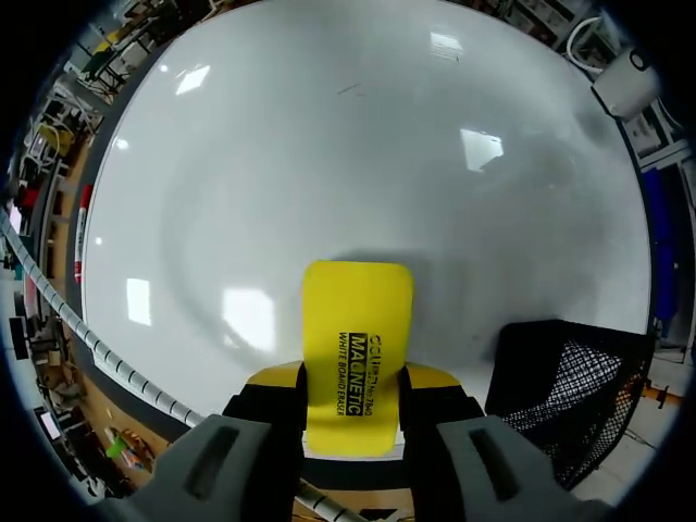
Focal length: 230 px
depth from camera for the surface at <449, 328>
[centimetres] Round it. The surface at <449, 328> sits about 13cm away.
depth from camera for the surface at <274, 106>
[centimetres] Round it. The surface at <274, 106> sits about 14cm away.
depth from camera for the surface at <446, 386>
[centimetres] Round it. The surface at <446, 386> sits about 8cm away.
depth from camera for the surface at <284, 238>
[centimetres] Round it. The surface at <284, 238> sits about 13cm away.
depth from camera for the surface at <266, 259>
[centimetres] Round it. The surface at <266, 259> sits about 13cm away.
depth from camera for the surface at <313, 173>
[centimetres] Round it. The surface at <313, 173> sits about 13cm away.
